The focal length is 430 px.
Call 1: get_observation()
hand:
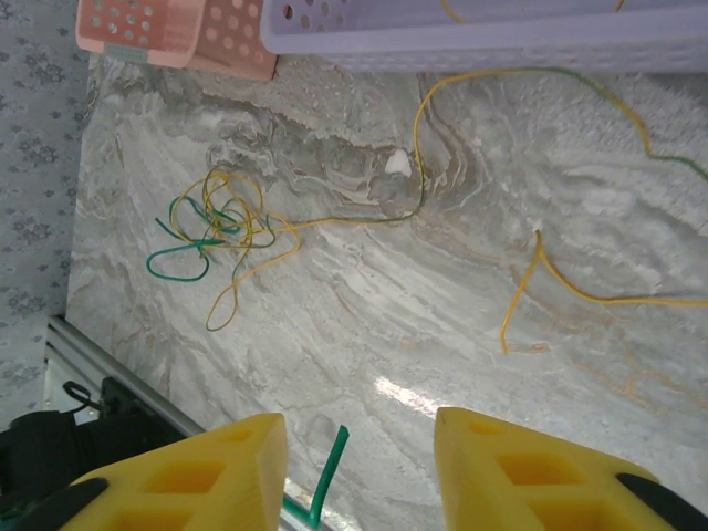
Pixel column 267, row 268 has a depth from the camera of 38.3cm.
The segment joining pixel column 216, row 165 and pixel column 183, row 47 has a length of 14.0cm.
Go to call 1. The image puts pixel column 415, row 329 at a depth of 29.8cm.
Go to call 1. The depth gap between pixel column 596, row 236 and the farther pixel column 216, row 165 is 19.2cm.
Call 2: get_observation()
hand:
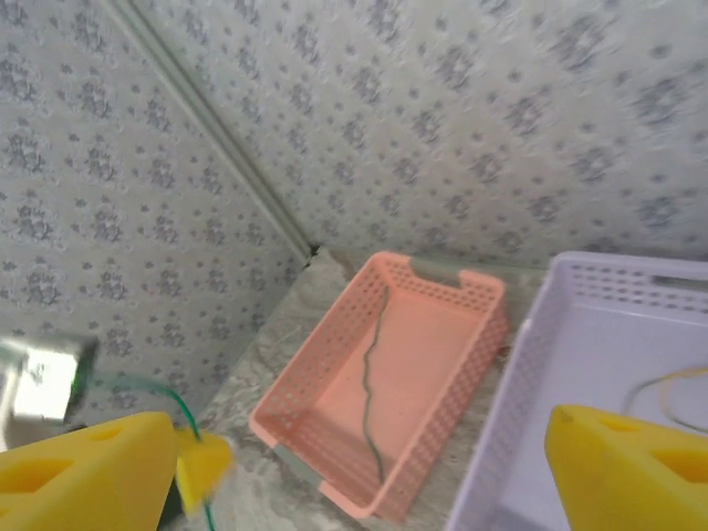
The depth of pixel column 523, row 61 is 39.9cm.
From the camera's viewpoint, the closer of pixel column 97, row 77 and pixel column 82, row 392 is pixel column 82, row 392.
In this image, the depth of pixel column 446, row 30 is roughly 41.4cm.
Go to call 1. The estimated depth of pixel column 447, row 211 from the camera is 28.3cm.
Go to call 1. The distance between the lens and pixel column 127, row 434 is 47.2cm.
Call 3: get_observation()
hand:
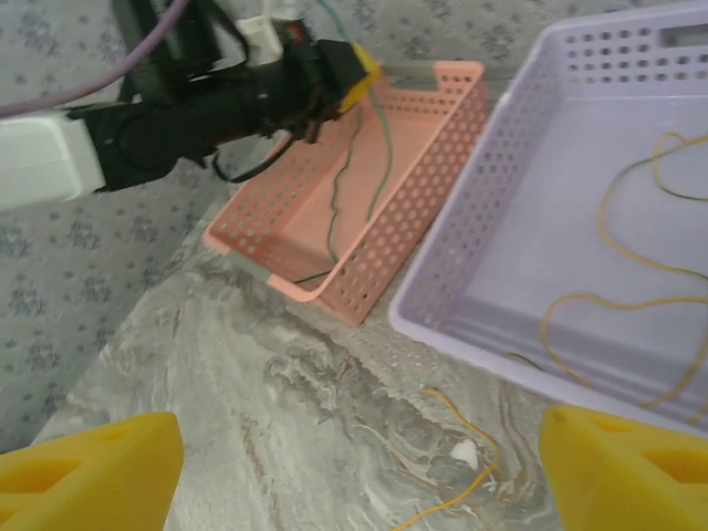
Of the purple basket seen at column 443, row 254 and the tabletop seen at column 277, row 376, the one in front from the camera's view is the purple basket.
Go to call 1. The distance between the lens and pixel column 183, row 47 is 44.8cm.
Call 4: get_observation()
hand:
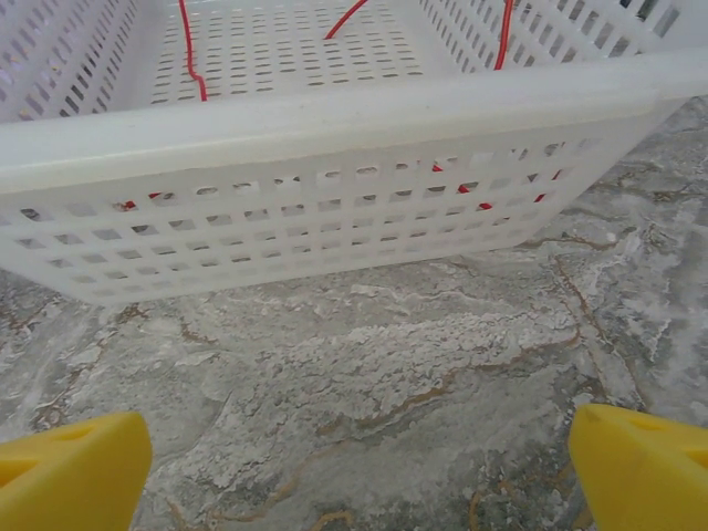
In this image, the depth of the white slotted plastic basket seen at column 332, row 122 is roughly 8.1cm.
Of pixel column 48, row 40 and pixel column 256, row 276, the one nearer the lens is pixel column 256, row 276.
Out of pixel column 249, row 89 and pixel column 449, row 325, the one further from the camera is pixel column 249, row 89.
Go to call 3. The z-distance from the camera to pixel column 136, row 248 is 68.7cm.
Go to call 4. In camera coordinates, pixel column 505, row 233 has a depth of 17.4cm.
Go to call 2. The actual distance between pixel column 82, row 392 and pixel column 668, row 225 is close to 54.3cm.
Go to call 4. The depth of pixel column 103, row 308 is 17.8cm.
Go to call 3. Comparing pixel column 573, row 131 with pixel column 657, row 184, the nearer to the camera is pixel column 657, row 184.
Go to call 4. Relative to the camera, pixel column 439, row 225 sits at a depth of 15.3cm.
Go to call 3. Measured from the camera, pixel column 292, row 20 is 38.8cm away.
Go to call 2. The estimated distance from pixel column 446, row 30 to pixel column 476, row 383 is 37.8cm.
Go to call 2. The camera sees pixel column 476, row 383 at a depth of 50.1cm.
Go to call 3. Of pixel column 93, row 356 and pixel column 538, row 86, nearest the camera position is pixel column 538, row 86.
